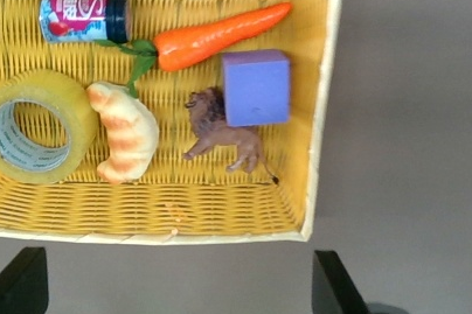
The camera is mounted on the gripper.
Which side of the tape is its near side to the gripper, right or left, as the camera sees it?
right
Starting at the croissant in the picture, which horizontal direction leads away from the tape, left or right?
right
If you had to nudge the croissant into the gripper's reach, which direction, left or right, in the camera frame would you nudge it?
right
